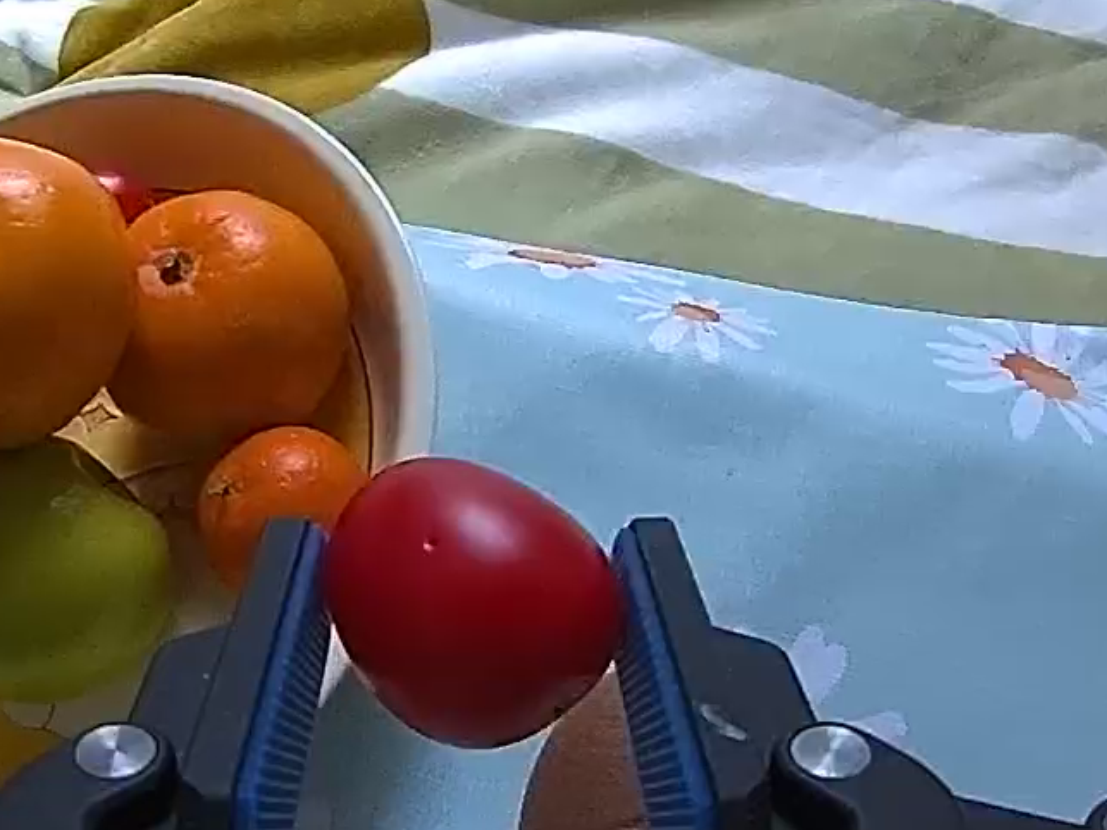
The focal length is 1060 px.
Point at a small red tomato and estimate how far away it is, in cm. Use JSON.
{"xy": [472, 598], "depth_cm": 10.2}
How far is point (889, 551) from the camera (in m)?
0.203
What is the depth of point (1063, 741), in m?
0.173
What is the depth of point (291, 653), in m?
0.091
